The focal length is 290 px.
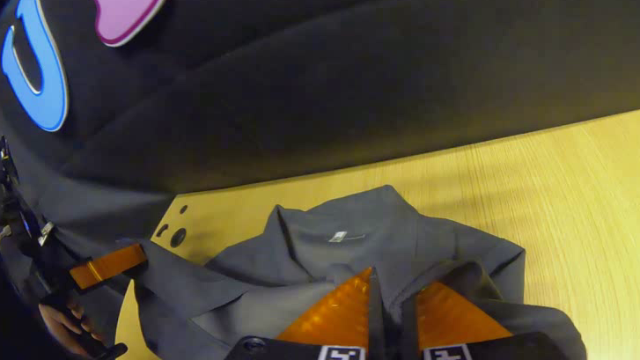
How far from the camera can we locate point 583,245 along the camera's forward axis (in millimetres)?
161

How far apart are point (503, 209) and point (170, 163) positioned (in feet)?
1.568

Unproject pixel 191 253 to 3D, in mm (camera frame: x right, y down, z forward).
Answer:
(-239, 152, 463)

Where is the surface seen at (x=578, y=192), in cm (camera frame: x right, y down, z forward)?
(24.7, 2.3, 19.0)

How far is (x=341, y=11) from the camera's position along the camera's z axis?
0.525ft

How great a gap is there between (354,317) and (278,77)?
0.693 feet

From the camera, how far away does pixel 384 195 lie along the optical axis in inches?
12.28

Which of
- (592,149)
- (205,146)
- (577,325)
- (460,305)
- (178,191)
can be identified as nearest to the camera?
(460,305)

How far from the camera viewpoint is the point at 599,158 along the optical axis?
0.628 ft

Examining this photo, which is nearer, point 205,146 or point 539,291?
point 539,291

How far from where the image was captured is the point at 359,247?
0.924 ft

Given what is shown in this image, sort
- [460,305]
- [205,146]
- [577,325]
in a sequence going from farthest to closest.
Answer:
[205,146]
[577,325]
[460,305]

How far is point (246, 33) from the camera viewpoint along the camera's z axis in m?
0.184

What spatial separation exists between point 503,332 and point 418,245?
0.611ft

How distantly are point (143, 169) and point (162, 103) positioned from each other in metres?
0.274

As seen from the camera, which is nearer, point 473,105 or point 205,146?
point 473,105

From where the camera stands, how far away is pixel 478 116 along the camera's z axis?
0.816 feet

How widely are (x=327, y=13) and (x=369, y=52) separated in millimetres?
49

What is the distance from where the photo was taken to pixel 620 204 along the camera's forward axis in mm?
151

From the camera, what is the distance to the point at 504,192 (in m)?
0.245

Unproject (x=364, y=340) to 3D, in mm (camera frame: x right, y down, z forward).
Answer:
(11, 62, 81)

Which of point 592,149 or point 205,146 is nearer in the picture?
point 592,149

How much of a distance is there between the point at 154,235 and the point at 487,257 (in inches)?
26.63
